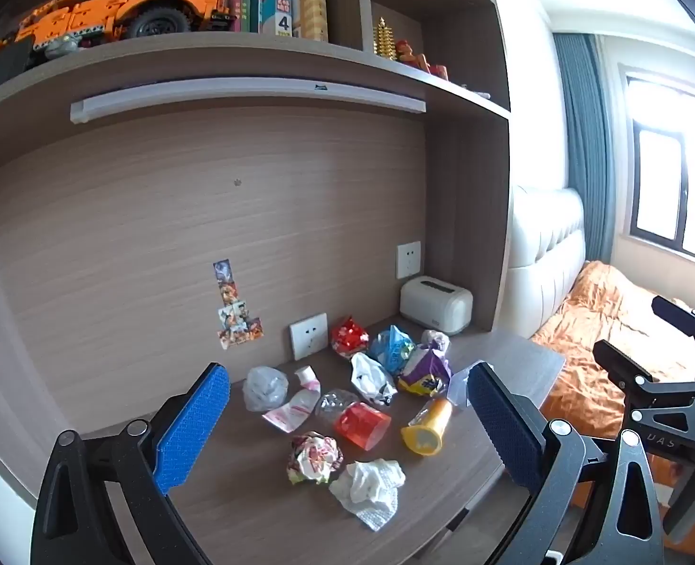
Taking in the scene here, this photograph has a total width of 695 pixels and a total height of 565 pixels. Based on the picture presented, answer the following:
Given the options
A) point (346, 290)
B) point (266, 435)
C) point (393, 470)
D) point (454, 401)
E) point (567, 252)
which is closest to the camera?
point (393, 470)

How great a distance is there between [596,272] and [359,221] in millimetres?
1776

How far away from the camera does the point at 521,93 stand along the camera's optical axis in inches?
42.23

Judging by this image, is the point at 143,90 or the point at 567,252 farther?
the point at 567,252

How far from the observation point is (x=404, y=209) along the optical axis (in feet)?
2.191

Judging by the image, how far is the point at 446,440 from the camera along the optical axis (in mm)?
374

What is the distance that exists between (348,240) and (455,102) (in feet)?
1.114

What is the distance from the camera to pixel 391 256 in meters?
0.683

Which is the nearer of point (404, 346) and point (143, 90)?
point (143, 90)

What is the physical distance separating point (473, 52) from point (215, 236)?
673 millimetres

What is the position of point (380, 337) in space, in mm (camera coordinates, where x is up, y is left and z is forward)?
(-105, -64, 549)

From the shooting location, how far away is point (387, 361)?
514mm

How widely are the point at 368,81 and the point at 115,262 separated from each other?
0.437m

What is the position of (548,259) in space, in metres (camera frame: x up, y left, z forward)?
(0.100, -0.831, 1.004)

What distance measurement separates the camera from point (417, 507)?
0.277m

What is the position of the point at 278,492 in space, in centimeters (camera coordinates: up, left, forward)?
(-27.5, 9.1, 30.4)

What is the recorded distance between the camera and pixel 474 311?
0.673m

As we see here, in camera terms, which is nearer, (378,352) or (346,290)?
(378,352)

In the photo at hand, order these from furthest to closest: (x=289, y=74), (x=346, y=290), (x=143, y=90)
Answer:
(x=346, y=290)
(x=289, y=74)
(x=143, y=90)

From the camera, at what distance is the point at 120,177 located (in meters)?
0.306

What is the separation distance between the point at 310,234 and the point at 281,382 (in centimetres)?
27.0

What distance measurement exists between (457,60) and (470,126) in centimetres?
18.1

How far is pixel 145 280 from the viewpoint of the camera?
14.66 inches
